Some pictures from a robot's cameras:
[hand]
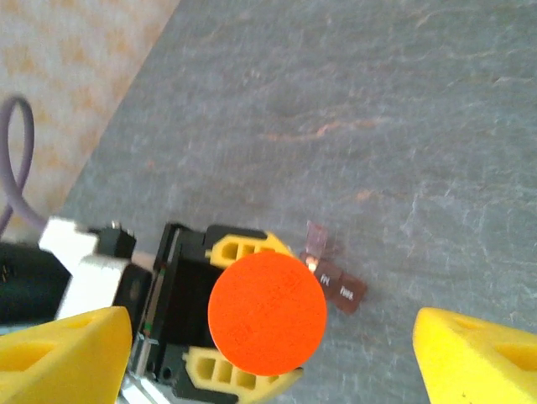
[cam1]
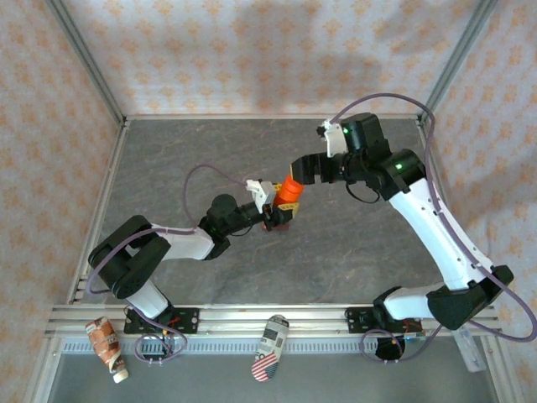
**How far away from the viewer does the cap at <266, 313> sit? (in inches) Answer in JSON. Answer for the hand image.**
{"result_in": 5}

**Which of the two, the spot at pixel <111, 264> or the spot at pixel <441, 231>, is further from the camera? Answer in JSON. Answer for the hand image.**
{"result": "spot at pixel <441, 231>"}

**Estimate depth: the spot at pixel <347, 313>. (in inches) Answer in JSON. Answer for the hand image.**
{"result_in": 14}

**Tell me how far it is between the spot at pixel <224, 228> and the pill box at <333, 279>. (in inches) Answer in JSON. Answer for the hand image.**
{"result_in": 8}

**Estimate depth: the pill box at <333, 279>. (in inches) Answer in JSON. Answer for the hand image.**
{"result_in": 15}

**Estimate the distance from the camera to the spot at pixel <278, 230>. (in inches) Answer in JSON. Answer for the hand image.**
{"result_in": 17}

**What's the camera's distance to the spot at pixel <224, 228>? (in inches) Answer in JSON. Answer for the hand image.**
{"result_in": 8}

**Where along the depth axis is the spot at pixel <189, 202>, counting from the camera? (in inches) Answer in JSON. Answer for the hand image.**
{"result_in": 21}

